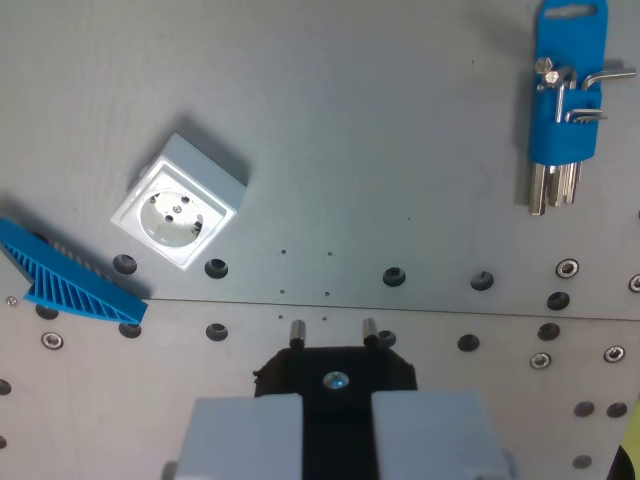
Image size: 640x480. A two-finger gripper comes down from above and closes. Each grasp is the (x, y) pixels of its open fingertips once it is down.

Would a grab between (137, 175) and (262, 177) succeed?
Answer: No

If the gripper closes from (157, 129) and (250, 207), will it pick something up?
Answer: Yes

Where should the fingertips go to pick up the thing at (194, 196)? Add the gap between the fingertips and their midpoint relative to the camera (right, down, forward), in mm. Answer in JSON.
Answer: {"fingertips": [[128, 161], [228, 234]], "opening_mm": 81, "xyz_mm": [-97, -33, 425]}

